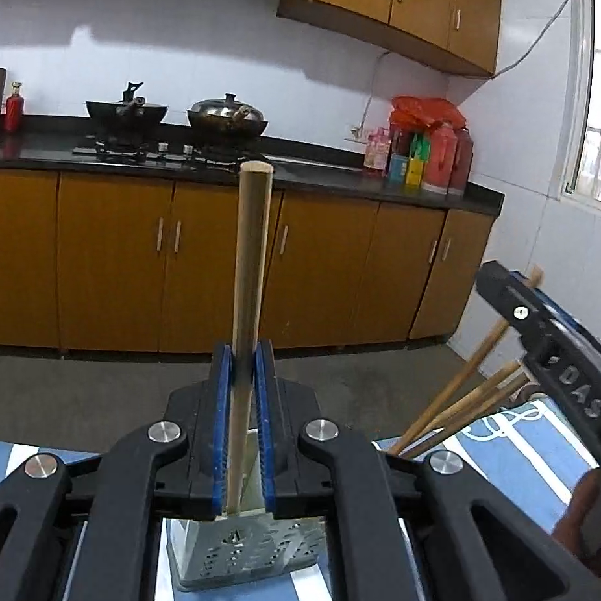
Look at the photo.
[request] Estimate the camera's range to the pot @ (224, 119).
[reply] Around 1.42 m.
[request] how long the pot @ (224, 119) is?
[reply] Around 0.28 m.
